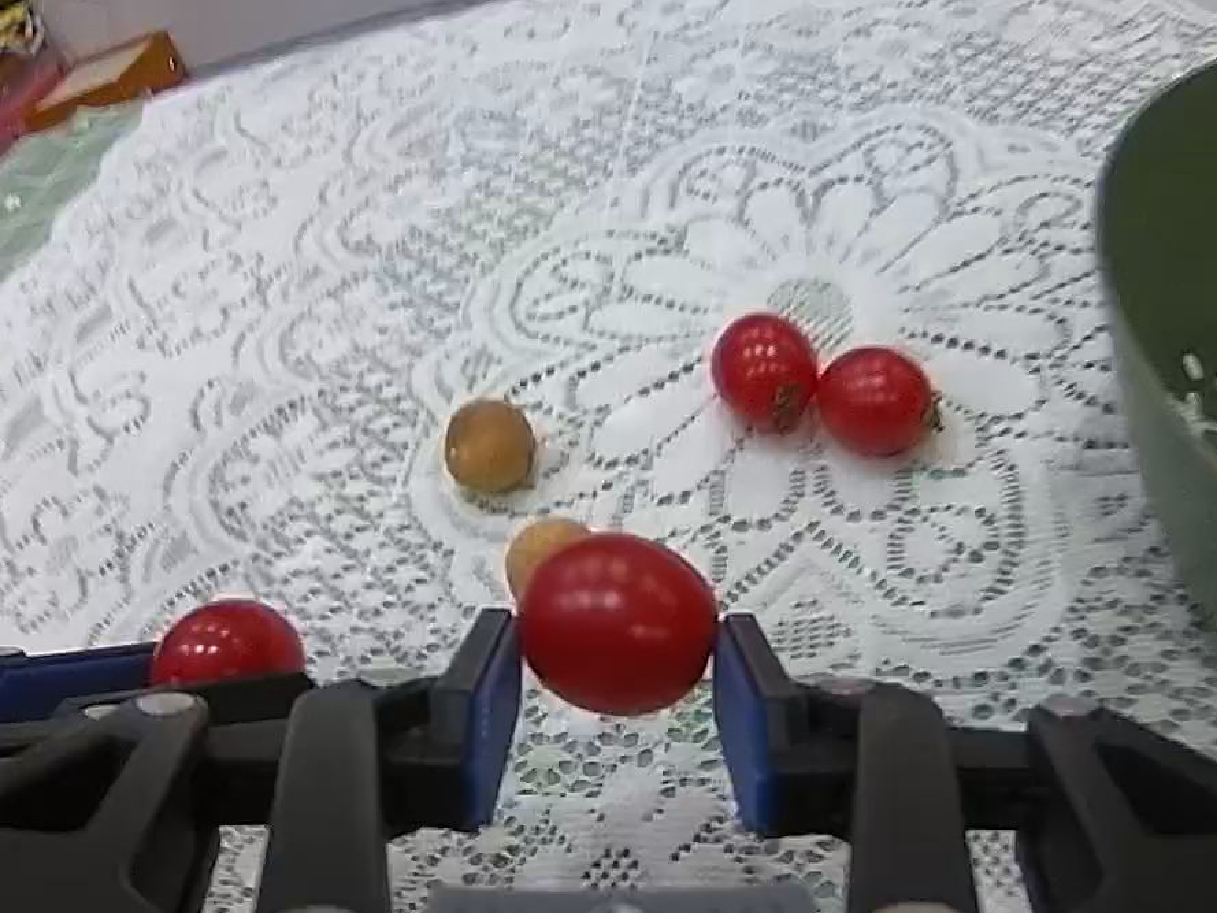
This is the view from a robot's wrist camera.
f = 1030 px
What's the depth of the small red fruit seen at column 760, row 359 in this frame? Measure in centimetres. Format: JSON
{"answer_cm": 27.8}
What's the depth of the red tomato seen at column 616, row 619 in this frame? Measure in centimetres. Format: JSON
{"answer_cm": 13.9}
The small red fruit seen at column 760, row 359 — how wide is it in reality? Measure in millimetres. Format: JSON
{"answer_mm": 31}
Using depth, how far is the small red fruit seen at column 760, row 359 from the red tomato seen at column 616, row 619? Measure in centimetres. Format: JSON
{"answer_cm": 15.0}
